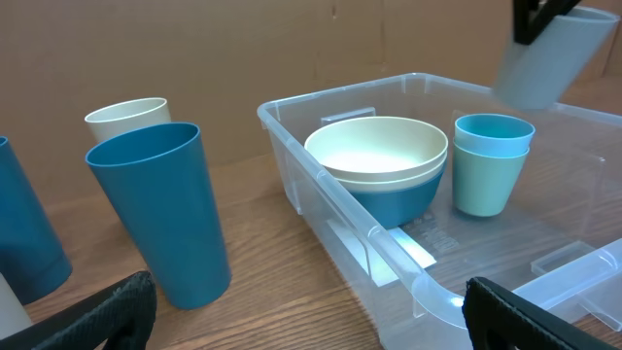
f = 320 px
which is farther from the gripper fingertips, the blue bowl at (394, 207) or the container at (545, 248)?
The container
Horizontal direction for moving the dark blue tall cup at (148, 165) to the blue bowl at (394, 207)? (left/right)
Right
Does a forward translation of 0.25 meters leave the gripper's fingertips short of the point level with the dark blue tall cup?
No
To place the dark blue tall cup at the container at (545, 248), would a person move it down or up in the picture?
Down
